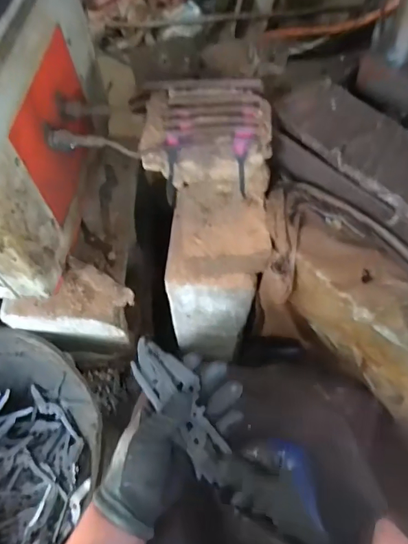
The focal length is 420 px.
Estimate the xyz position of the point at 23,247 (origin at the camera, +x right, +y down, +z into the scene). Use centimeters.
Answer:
(-21.8, -2.9, 50.6)

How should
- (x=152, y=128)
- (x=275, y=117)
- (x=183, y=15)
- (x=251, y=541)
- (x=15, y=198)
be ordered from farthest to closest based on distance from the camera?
1. (x=183, y=15)
2. (x=275, y=117)
3. (x=152, y=128)
4. (x=15, y=198)
5. (x=251, y=541)

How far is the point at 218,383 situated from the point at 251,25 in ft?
5.046

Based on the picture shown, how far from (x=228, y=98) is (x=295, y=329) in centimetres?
34.6

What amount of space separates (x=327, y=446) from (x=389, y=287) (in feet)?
0.634

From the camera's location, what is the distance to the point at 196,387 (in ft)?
1.460

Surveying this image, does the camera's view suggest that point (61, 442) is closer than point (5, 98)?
No

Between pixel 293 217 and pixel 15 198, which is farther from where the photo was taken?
pixel 293 217

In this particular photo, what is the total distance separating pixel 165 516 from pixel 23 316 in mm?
375

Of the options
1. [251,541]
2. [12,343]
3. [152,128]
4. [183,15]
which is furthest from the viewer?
[183,15]

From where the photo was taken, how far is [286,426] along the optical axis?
0.471 m

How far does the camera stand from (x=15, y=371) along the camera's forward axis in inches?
30.93

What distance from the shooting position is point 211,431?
43.1 cm

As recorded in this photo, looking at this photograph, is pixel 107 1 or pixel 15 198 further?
pixel 107 1

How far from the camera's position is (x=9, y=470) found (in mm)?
728

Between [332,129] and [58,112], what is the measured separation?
0.365m

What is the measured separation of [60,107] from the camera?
56.4 centimetres

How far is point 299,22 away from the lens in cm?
150.5

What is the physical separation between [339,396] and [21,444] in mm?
567

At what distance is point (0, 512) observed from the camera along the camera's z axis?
2.296ft

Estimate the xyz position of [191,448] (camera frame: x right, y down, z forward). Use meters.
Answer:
(-0.013, 0.179, 0.425)

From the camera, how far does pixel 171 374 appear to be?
453 millimetres

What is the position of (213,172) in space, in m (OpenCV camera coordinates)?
(0.013, -0.131, 0.550)
